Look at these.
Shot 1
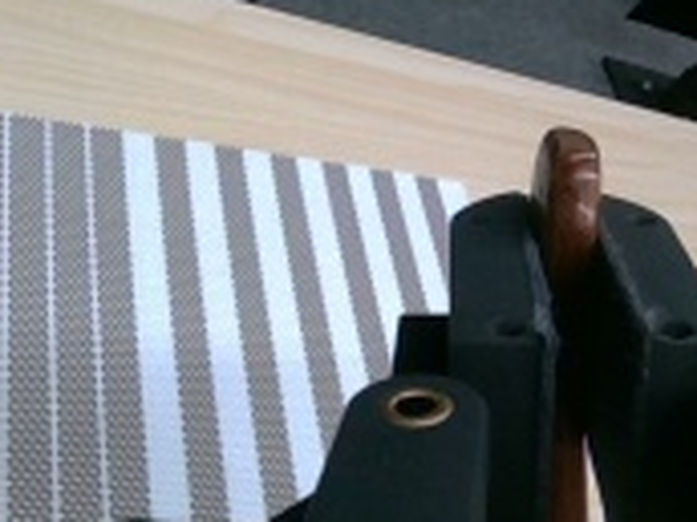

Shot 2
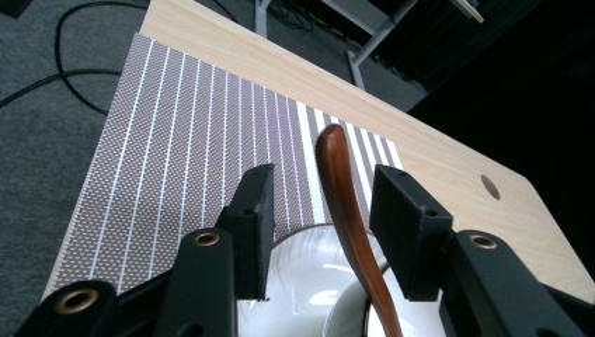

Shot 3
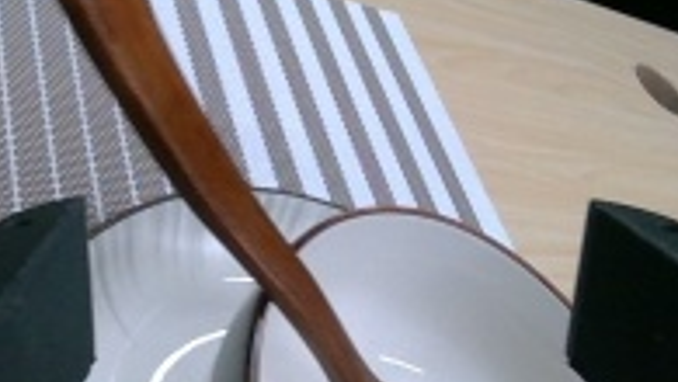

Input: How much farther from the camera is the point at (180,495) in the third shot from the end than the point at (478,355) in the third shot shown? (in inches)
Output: 2.4 inches
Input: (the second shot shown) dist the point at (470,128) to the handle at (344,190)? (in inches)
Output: around 71.8 inches
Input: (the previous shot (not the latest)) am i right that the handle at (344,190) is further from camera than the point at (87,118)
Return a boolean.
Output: false
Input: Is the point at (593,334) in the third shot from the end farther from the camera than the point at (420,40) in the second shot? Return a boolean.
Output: false
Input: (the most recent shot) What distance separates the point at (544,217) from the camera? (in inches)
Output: around 14.8 inches
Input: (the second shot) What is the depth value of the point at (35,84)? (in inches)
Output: around 33.6 inches
